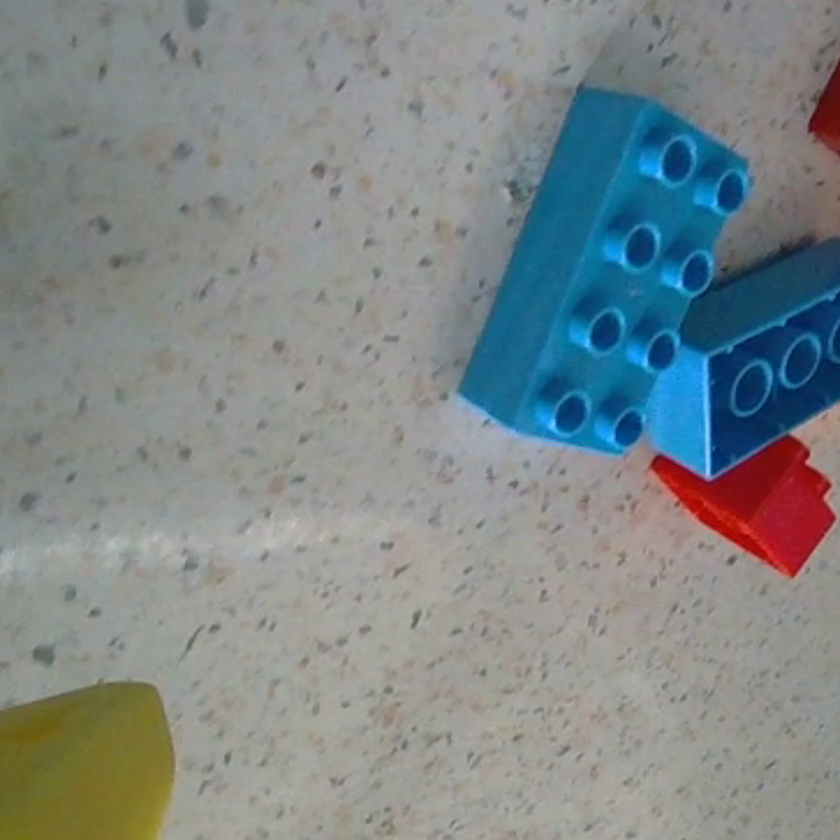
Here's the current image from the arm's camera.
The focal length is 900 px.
After turning the image 90 degrees counterclockwise, is the darker blue brick @ column 780, row 352 above or below the light blue brick @ column 607, row 271? -> above
Which side of the light blue brick @ column 607, row 271, right or left in the camera view, faces away from the darker blue brick @ column 780, row 352? -> left
